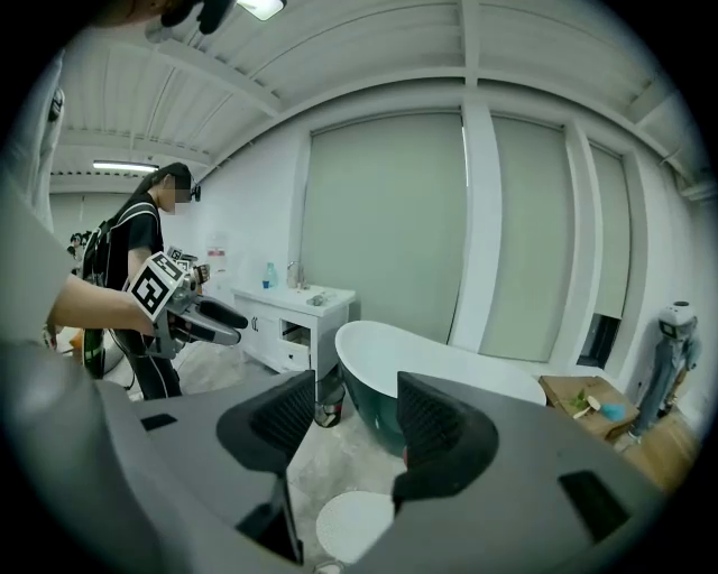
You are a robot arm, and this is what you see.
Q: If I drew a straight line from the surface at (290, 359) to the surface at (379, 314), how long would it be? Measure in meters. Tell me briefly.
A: That's roughly 0.81 metres.
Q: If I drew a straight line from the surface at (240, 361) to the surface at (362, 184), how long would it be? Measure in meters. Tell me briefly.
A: That's roughly 2.08 metres.
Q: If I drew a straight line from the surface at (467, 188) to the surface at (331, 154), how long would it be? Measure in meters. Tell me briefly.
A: That's roughly 1.31 metres.
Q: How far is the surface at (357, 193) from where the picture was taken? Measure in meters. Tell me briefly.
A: The depth is 1.40 metres.
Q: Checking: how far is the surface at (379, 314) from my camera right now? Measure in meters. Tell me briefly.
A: I'd estimate 1.47 metres.
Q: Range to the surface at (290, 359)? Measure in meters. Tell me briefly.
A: The depth is 1.09 metres.
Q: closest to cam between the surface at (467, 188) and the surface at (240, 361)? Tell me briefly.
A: The surface at (467, 188) sits closer.
